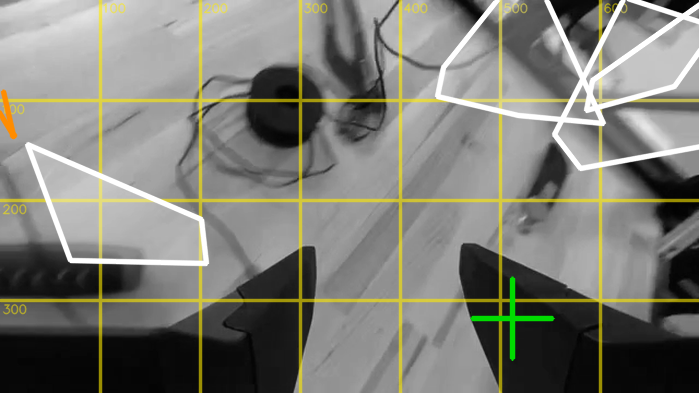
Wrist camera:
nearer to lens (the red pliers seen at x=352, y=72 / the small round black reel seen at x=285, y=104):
the small round black reel
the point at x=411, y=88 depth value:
439 mm
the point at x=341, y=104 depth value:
385 mm
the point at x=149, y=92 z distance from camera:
307 mm
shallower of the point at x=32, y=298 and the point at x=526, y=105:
the point at x=32, y=298
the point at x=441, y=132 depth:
431 mm
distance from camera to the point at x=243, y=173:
312 mm
